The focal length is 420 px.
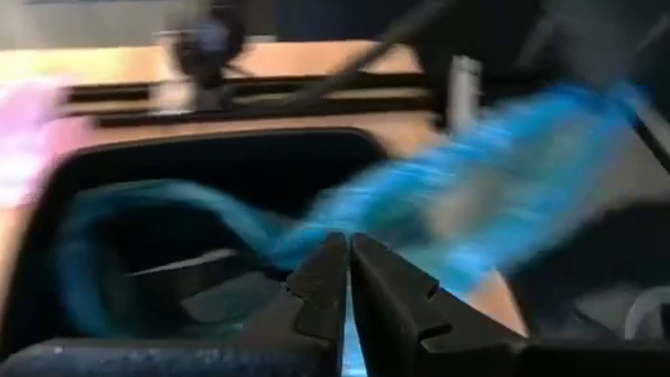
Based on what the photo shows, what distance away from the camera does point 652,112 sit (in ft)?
6.262

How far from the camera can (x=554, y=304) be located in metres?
1.149

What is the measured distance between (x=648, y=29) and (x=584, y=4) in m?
0.030

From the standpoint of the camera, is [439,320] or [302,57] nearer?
[439,320]

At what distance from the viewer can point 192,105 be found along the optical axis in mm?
606

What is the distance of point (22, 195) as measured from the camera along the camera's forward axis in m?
0.517

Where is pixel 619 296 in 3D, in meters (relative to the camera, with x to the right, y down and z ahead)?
(0.883, 0.336, 1.362)

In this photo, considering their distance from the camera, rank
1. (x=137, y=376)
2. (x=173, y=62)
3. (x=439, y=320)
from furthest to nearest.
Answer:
1. (x=173, y=62)
2. (x=439, y=320)
3. (x=137, y=376)

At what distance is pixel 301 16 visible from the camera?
4.227ft

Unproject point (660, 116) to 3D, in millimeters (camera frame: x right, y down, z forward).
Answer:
(1420, -315, 1898)

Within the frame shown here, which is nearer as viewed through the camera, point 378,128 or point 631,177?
point 378,128

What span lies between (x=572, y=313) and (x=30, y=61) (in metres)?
1.499

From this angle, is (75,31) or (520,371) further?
(75,31)

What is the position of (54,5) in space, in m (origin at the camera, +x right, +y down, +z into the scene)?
(-1.389, -0.906, 1.936)

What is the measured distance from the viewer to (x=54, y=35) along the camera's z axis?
1.823 metres

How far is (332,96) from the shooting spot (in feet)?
2.165

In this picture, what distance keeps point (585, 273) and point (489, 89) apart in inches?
21.50

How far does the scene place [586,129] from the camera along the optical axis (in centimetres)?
19.8

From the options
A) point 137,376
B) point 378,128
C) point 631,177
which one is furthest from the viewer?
point 631,177

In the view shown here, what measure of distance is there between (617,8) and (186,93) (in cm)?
54.9

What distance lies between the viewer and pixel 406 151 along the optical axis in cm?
64.0

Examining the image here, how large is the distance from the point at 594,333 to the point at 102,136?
1.402 metres

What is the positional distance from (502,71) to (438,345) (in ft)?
2.446
